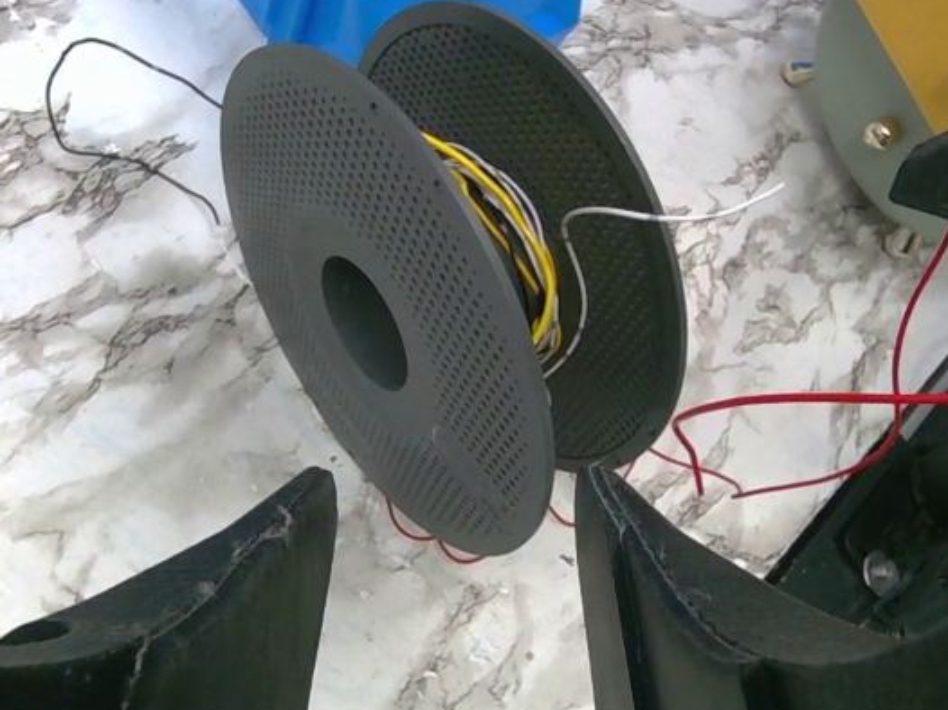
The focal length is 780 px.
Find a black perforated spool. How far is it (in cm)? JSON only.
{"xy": [381, 282], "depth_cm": 25.9}
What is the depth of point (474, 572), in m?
0.39
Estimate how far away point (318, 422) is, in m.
0.38
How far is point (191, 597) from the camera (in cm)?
8.4
